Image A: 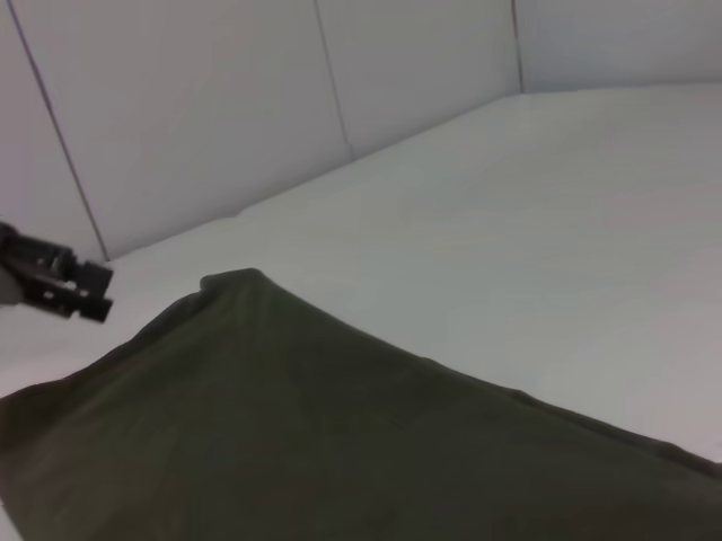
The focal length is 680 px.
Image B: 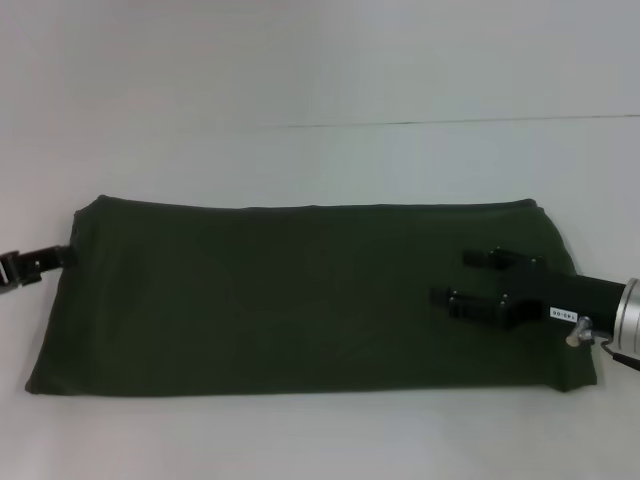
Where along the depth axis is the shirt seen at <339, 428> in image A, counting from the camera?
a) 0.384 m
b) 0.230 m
a)
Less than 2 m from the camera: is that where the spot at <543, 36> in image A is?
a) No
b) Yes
b)
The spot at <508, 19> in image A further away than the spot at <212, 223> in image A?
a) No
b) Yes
b)
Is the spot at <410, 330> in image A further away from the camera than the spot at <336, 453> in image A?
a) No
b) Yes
b)
